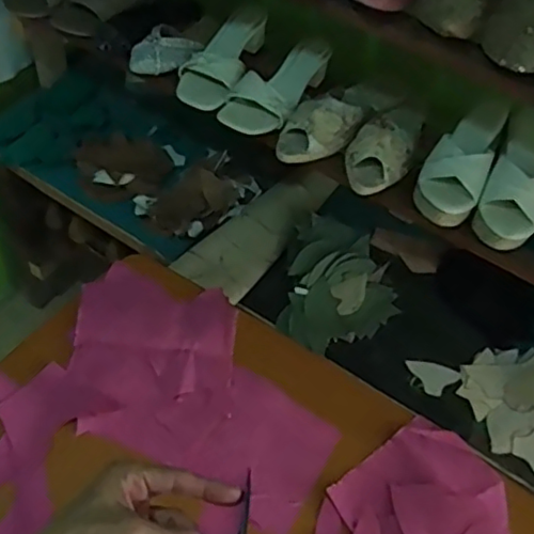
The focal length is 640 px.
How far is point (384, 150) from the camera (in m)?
0.92
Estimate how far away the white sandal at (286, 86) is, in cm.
99.2
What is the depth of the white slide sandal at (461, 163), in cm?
90.3
